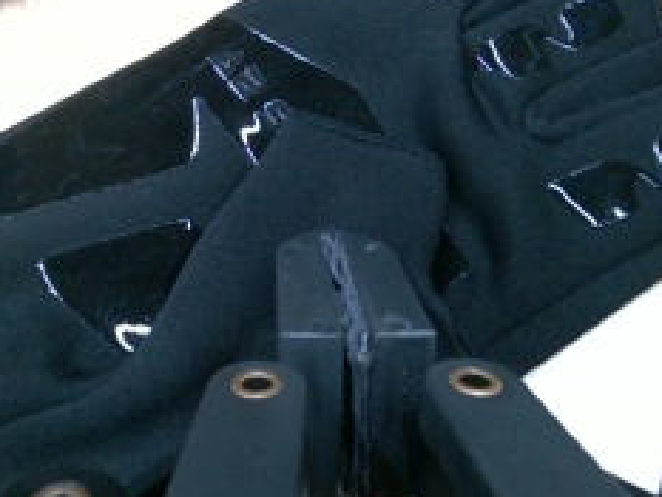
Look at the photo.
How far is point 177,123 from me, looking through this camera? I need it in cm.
About 13.0 centimeters from the camera.
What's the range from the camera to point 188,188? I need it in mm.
122 millimeters from the camera.
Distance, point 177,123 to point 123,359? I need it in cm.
That's roughly 5.2 centimeters.
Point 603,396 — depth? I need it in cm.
The depth is 11.7 centimeters.
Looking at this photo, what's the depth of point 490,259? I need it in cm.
The depth is 12.2 centimeters.
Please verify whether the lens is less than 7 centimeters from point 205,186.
no
